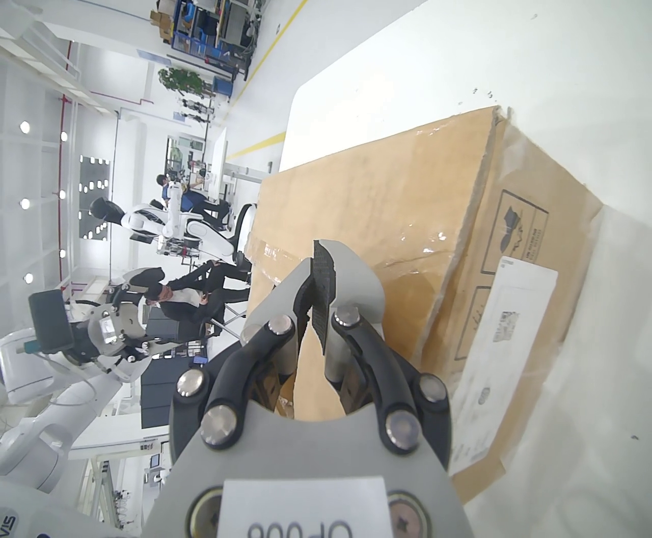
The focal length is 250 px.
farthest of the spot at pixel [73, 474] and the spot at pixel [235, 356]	the spot at pixel [73, 474]
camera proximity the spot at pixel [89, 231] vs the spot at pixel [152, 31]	the spot at pixel [152, 31]
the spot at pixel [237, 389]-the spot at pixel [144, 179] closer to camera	the spot at pixel [237, 389]
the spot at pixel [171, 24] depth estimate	13.0 feet
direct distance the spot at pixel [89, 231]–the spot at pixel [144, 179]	5.8 feet
